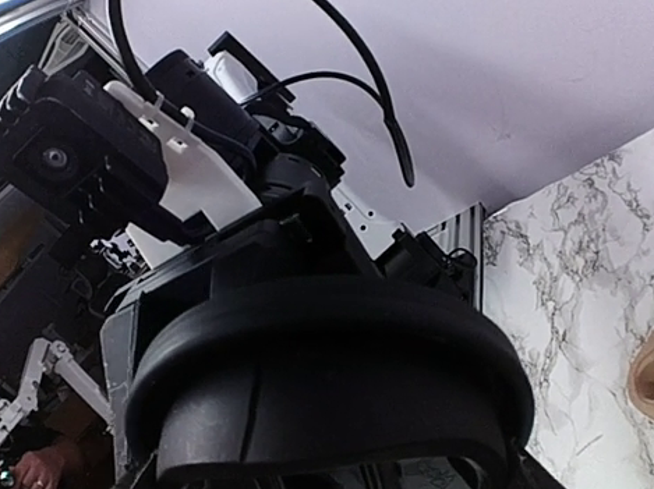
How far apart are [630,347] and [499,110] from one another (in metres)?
0.395

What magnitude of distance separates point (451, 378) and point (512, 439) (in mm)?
24

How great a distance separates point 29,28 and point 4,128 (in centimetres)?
66.1

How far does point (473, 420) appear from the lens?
0.253 feet

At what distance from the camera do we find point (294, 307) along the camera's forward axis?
3.26 inches

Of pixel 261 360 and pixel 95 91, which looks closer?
pixel 261 360

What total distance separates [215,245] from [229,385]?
80 mm

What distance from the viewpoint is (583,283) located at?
19.16 inches

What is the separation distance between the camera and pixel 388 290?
0.085 m

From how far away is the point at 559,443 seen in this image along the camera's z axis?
1.229ft

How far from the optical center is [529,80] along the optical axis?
60.7 centimetres

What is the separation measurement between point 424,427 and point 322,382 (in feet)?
0.060

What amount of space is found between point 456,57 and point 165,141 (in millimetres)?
568

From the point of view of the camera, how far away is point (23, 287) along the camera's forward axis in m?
2.959

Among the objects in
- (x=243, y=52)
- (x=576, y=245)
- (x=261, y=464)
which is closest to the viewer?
(x=261, y=464)

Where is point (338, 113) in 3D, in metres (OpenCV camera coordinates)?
(0.017, -0.201, 0.721)

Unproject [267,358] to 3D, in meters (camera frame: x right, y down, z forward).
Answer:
(-0.011, 0.020, 0.084)

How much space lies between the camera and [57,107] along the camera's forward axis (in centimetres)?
11.0

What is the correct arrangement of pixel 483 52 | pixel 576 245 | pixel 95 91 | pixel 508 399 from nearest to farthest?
pixel 508 399
pixel 95 91
pixel 576 245
pixel 483 52

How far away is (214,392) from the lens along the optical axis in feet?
0.271

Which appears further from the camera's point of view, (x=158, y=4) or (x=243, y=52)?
(x=158, y=4)

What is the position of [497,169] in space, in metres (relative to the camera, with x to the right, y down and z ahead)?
(0.264, -0.116, 0.709)

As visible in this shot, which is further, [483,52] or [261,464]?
[483,52]
